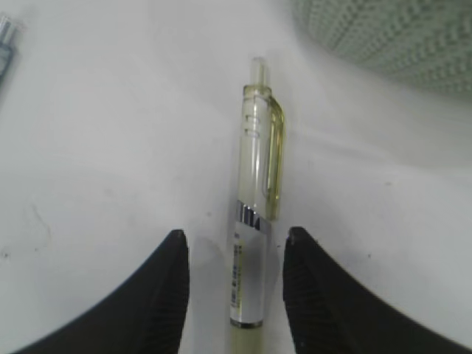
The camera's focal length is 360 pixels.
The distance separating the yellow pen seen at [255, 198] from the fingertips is 1.6 cm.
